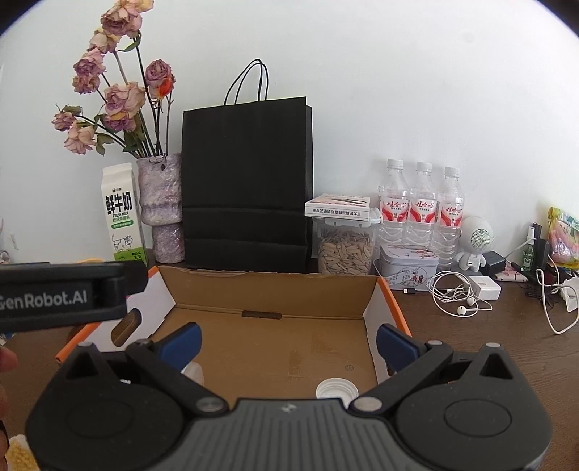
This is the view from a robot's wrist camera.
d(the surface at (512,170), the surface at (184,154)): 0.73 m
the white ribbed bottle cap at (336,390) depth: 0.24 m
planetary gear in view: No
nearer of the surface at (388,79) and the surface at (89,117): The surface at (388,79)
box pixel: (271,290)
